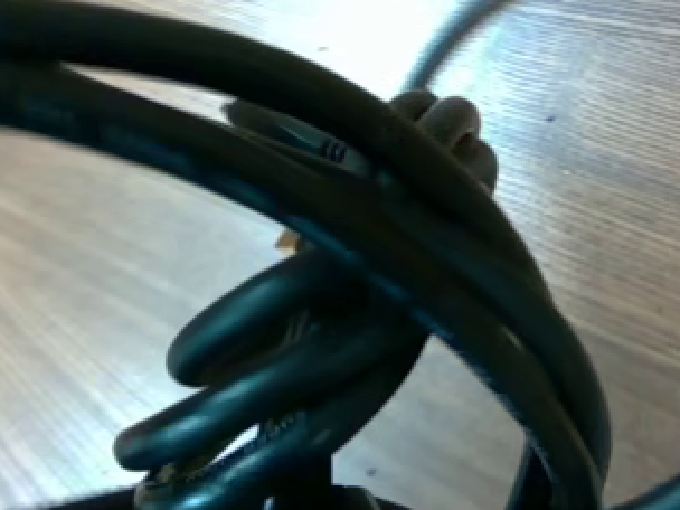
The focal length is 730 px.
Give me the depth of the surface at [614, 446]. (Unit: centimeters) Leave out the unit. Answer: 25.4
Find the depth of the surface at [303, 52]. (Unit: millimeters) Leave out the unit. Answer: 337
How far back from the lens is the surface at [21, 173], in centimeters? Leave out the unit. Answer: 43.4
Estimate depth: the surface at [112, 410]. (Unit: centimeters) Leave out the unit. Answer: 37.6
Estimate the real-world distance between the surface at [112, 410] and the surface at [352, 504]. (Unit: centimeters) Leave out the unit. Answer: 31.9
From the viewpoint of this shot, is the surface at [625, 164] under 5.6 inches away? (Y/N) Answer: N
